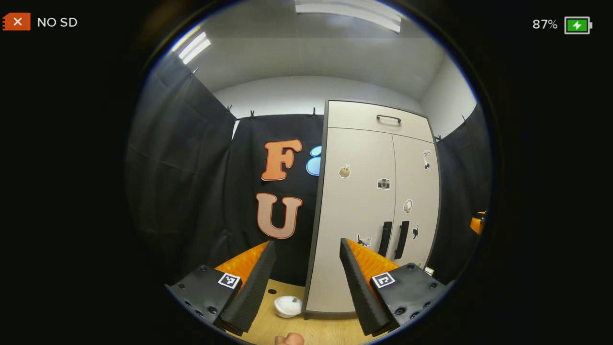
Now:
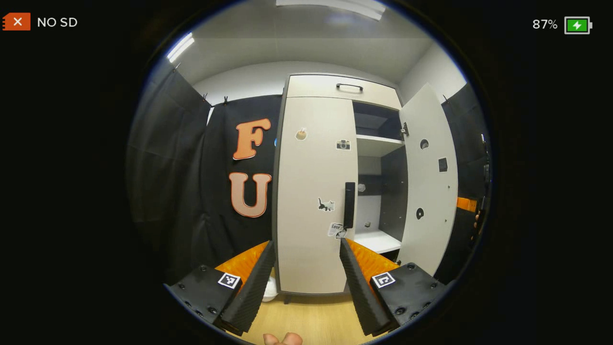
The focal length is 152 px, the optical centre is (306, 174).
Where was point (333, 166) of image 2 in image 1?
[373, 205]
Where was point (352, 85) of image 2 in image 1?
[391, 116]
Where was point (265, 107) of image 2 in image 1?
[296, 127]
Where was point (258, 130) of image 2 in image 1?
[289, 151]
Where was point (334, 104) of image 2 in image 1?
[375, 138]
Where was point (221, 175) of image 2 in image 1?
[247, 193]
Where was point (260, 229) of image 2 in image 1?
[284, 250]
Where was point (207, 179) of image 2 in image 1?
[232, 196]
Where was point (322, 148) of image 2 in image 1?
[363, 186]
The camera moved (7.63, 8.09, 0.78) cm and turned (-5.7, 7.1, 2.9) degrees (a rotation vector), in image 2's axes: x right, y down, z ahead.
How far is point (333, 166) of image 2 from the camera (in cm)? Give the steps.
Same point in image 1: (373, 205)
Lens distortion: too large to triangulate
Depth by eye ≈ 46.2 cm
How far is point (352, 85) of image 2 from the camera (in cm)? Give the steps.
Same point in image 1: (391, 116)
Lens distortion: too large to triangulate
Depth by eye ≈ 48.4 cm
